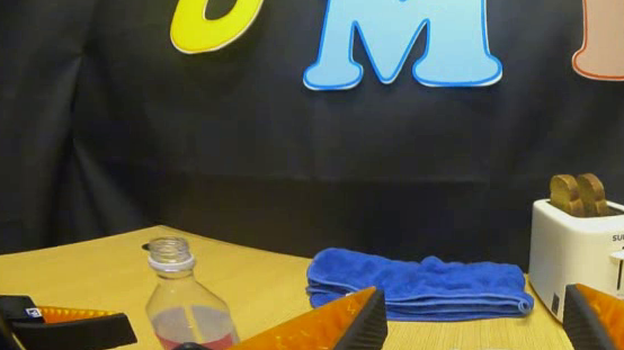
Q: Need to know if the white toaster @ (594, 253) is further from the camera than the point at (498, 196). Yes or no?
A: No.
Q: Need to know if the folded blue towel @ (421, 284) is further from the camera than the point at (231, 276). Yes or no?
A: No.
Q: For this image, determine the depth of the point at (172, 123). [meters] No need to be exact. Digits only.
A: 0.74
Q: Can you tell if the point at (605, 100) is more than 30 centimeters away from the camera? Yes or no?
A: Yes.
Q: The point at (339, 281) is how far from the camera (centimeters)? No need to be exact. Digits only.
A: 52
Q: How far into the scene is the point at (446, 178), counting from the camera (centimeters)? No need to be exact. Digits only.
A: 58
